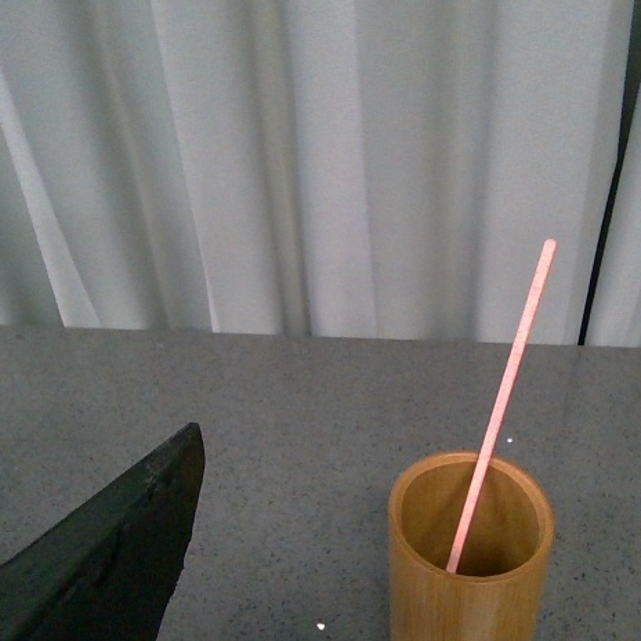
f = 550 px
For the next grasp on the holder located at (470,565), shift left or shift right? right
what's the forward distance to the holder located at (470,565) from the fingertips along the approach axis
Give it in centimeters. I'd say 13.5 cm.
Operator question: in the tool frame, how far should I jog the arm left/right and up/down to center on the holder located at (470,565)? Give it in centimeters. The gripper should go 4.9 cm right and 22.6 cm down.
